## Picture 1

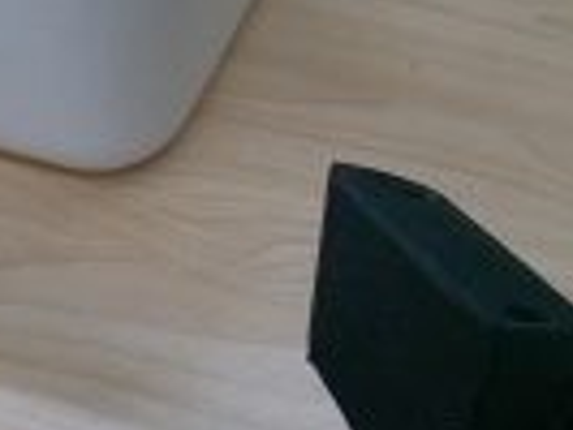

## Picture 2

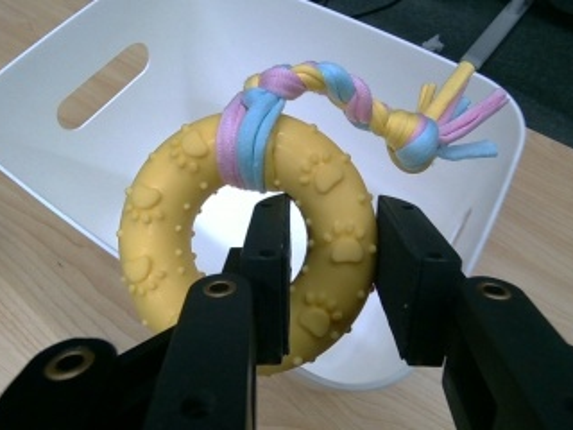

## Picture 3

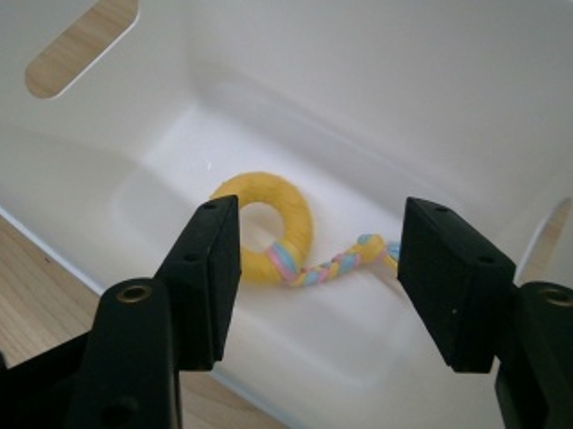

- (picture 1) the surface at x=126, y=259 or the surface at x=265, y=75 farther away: The surface at x=265, y=75.
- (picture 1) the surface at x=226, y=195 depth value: 32 centimetres.
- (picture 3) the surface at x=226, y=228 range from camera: 9 centimetres.
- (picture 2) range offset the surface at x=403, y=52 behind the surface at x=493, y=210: 6 centimetres.
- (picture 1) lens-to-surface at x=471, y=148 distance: 34 centimetres.
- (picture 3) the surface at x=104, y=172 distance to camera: 27 centimetres.
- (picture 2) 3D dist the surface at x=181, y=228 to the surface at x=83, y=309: 26 centimetres.
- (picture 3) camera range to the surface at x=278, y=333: 25 centimetres.
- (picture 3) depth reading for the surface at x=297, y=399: 23 centimetres.
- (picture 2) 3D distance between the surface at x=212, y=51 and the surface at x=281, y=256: 29 centimetres.
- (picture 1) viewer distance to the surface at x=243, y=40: 36 centimetres.
